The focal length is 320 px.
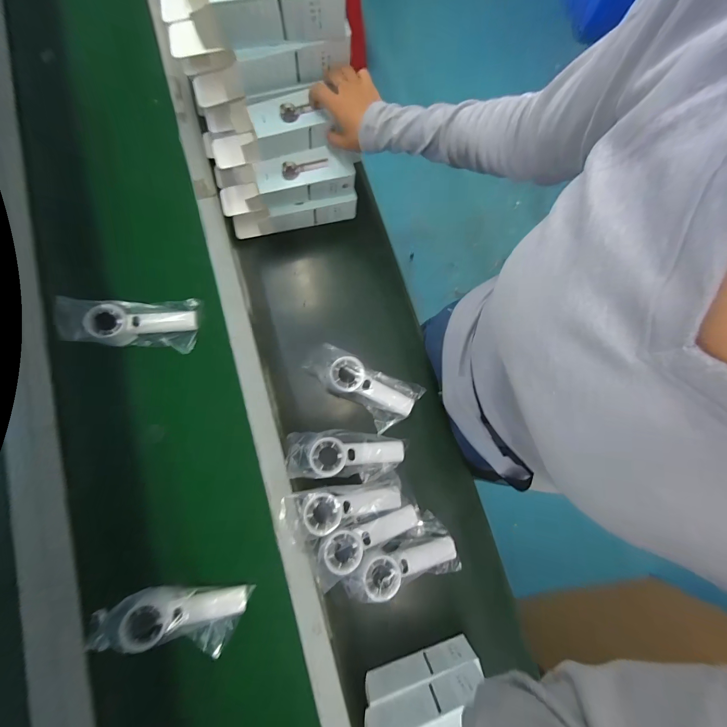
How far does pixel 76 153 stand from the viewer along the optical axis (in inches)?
22.72

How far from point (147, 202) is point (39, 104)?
0.188 meters

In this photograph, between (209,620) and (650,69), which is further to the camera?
(209,620)

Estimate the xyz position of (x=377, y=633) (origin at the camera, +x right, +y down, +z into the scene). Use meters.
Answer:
(0.023, 0.441, 0.521)

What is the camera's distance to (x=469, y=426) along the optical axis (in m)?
0.443

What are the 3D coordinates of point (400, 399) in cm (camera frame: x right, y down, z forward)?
(6.4, 6.3, 55.9)

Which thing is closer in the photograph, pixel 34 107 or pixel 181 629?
pixel 181 629

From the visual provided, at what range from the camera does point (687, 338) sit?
0.470 feet

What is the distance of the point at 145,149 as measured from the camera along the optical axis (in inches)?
23.57

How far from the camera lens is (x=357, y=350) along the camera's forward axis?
2.063 feet

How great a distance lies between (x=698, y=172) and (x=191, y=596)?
0.682 m

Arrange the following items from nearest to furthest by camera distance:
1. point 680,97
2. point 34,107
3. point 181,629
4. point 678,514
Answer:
point 680,97 → point 678,514 → point 181,629 → point 34,107

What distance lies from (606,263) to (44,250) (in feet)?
2.980

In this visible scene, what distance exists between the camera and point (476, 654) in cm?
46.3

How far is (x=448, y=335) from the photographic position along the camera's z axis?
48.1 centimetres

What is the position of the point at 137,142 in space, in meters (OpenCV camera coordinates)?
(-0.418, -0.410, 0.591)

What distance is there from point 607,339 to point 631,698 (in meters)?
0.178

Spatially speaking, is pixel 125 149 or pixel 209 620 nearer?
pixel 209 620

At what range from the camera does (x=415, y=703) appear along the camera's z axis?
0.419m

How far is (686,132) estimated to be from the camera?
139 mm

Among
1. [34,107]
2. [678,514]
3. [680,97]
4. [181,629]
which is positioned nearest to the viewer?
[680,97]

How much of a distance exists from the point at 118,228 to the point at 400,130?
2.016 ft

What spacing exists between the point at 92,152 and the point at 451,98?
2245mm
